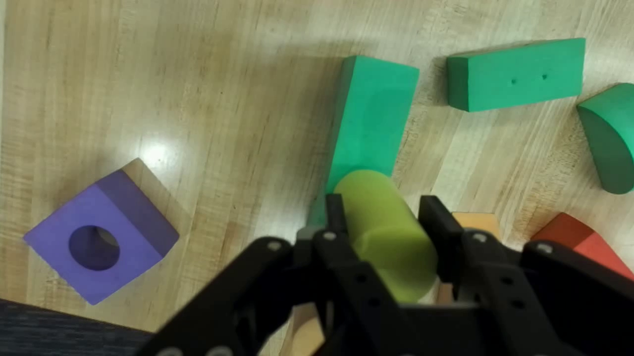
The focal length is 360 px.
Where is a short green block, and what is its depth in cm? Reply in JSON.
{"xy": [527, 74], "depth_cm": 23.9}
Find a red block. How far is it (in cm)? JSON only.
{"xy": [566, 231], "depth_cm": 29.2}
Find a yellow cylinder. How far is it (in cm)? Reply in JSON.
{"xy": [390, 241], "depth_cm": 14.4}
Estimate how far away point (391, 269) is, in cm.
14.8
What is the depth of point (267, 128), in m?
0.289
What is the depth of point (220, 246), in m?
0.319
